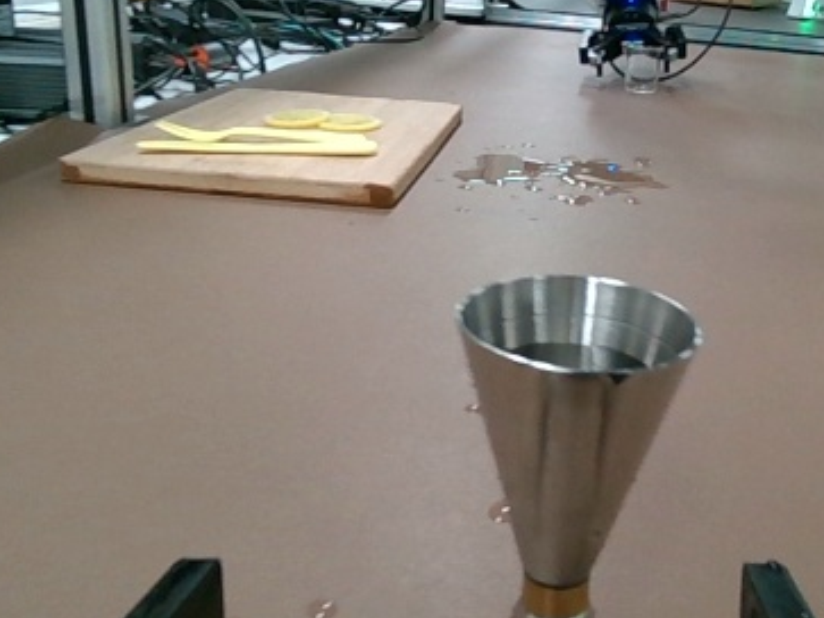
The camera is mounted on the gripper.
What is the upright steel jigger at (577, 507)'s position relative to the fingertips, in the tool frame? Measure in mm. Right by 17 millimeters, up by 11 millimeters, forward by 6 millimeters.
